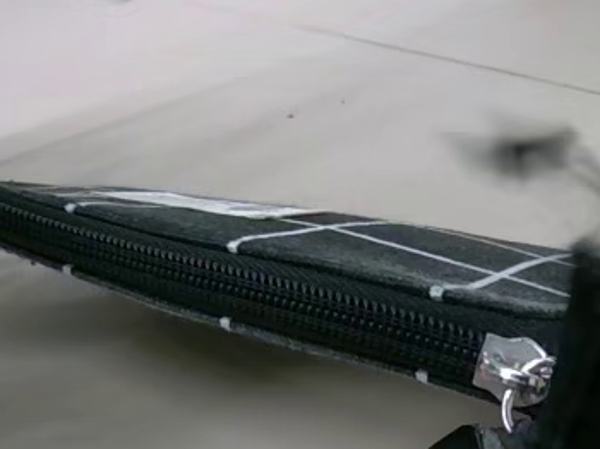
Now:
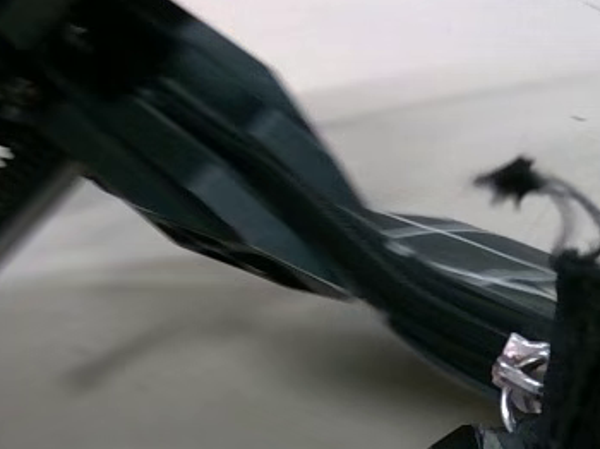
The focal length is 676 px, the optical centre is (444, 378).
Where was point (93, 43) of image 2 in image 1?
out of view
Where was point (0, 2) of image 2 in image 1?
out of view
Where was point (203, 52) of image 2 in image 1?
out of view
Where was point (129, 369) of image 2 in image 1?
out of view
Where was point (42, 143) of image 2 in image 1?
out of view
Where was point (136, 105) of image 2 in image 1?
out of view
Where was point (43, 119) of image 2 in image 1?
out of view
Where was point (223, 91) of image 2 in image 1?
out of view
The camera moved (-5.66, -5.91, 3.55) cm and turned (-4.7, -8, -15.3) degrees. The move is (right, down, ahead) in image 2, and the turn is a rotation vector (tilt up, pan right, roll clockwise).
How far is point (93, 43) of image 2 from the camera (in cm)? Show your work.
Same point in image 1: out of view, so can't triangulate
Estimated depth ≈ 12.4 cm
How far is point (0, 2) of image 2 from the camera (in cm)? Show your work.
Same point in image 1: out of view, so can't triangulate
Estimated depth ≈ 11.3 cm
